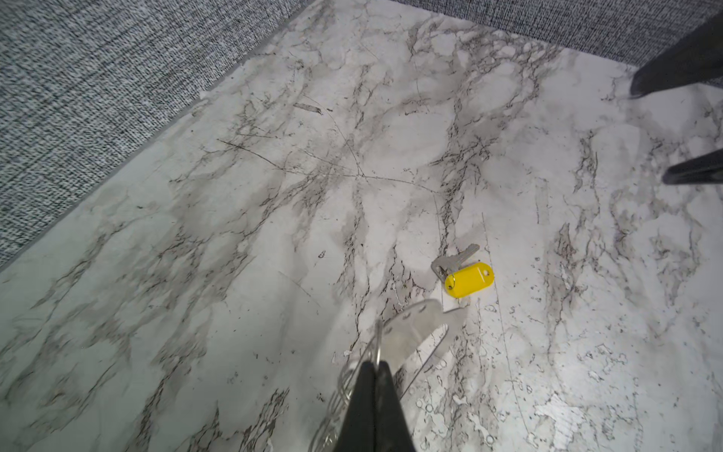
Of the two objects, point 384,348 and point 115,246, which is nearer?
point 384,348

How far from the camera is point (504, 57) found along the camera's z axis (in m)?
0.382

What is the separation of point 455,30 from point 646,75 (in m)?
0.385

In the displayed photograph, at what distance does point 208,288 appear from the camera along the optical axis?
0.245m

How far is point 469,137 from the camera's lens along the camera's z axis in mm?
317

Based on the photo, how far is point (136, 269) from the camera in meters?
0.255

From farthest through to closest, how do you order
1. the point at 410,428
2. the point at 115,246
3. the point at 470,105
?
the point at 470,105 → the point at 115,246 → the point at 410,428

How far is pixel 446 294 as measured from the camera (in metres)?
0.236

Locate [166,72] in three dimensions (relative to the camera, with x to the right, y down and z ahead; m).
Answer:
(-0.285, -0.207, 0.350)

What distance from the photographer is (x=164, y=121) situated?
1.198 ft

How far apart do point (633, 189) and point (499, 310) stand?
212 mm

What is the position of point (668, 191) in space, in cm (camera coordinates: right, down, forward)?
(32.5, -4.2, 27.6)

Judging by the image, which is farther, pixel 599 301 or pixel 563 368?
pixel 599 301

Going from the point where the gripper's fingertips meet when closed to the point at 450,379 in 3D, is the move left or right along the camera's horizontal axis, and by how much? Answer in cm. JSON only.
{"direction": "right", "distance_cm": 6.5}

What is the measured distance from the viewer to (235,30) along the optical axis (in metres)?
0.406

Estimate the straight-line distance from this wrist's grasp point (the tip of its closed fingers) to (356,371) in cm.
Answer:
13.2

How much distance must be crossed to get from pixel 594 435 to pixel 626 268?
0.145m

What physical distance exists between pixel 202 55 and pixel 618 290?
58.6 centimetres

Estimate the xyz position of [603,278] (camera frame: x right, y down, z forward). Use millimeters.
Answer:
(218, 40, 239)

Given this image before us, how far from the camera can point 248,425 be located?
0.650 ft

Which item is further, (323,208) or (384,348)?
(323,208)

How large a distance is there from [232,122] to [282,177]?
0.121 m

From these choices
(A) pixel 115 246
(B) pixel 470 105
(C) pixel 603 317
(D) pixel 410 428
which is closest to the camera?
(D) pixel 410 428

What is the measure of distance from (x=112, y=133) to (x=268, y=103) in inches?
7.76

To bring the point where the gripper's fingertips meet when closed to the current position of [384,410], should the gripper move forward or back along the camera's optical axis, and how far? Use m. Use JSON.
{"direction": "back", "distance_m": 0.024}

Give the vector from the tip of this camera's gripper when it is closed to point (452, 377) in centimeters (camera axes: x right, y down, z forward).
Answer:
(6.7, 6.0, 11.4)

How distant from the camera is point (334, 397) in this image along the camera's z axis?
204mm
